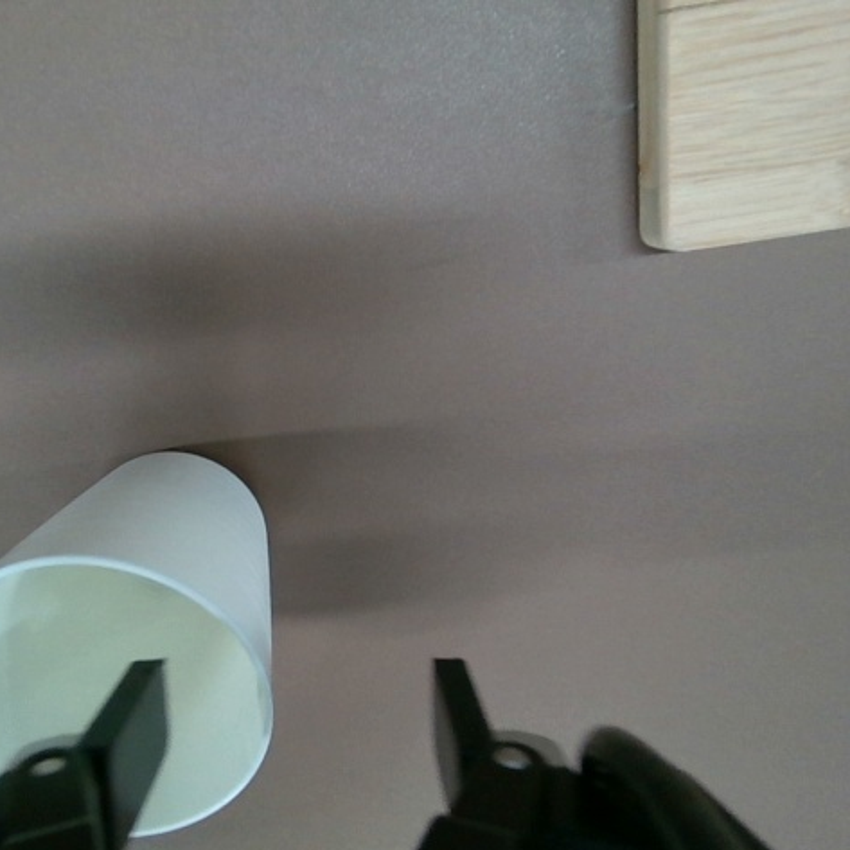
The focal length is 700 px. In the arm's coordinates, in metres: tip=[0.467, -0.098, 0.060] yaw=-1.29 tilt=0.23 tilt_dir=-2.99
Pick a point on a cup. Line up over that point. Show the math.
Cup: at (150, 566)
Going straight down, the gripper lands at: (309, 555)
Gap right in the picture: about -0.026 m
Gap up in the picture: about 0.041 m
Picture right, in the arm's axes = (cos(yaw), sin(yaw)) = (cos(-1.29), sin(-1.29)) = (0.277, -0.961)
Picture up, in the arm's axes = (-sin(yaw), cos(yaw)) = (0.961, 0.277)
Move = gap right * picture right + gap up * picture up = -0.026 * (0.277, -0.961) + 0.041 * (0.961, 0.277) = (0.032, 0.036) m
Goal = tip + move = (0.467, -0.098) + (0.032, 0.036) = (0.499, -0.062) m
Distance to move = sqrt(0.032^2 + 0.036^2) = 0.048 m
Lined up before moving (within 0.02 m)? 0.048 >= 0.02, so no
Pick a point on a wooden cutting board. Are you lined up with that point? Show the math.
Wooden cutting board: at (757, 124)
Going straight down, the gripper lands at: (309, 555)
Gap right in the picture: about 0.112 m
Gap up in the picture: about 0.124 m
Picture right, in the arm's axes = (cos(yaw), sin(yaw)) = (cos(-1.29), sin(-1.29)) = (0.277, -0.961)
Picture up, in the arm's axes = (-sin(yaw), cos(yaw)) = (0.961, 0.277)
Move = gap right * picture right + gap up * picture up = 0.112 * (0.277, -0.961) + 0.124 * (0.961, 0.277) = (0.150, -0.073) m
Goal = tip + move = (0.467, -0.098) + (0.150, -0.073) = (0.617, -0.171) m
Distance to move = sqrt(0.150^2 + (-0.073)^2) = 0.167 m
Lined up (within 0.02 m)? 0.167 >= 0.02, so no
